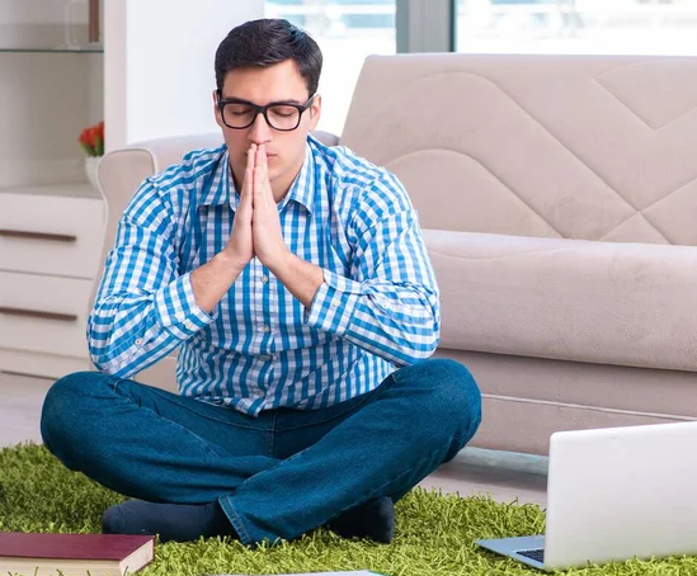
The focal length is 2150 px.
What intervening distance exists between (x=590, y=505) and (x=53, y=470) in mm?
1407

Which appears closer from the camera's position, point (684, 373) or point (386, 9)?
point (684, 373)

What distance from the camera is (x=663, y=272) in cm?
387

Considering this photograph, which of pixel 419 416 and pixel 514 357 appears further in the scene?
pixel 514 357

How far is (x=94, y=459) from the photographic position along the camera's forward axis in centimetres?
314

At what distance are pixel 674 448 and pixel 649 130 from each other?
1841 millimetres

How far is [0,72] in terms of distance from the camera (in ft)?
20.6

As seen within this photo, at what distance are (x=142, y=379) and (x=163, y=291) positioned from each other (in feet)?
5.48

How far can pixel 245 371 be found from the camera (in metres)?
3.38

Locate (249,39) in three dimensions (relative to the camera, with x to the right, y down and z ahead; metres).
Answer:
(-0.15, -0.37, 3.17)

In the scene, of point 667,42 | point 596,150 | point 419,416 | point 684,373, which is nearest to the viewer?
point 419,416

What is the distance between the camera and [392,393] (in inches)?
125

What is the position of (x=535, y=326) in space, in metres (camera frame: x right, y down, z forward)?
(0.35, 0.07, 4.01)

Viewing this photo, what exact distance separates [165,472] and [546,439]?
1.14 meters

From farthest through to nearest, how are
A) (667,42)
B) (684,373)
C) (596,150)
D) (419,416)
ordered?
1. (667,42)
2. (596,150)
3. (684,373)
4. (419,416)

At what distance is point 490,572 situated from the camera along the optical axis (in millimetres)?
2993

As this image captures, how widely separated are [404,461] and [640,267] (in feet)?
3.13

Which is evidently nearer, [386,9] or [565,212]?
[565,212]

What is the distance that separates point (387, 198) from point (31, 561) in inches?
32.7

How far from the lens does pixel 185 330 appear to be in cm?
313

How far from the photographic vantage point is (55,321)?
19.5ft

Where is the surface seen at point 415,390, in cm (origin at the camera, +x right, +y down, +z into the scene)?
(10, 15, 314)

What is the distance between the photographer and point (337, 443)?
3.14 metres
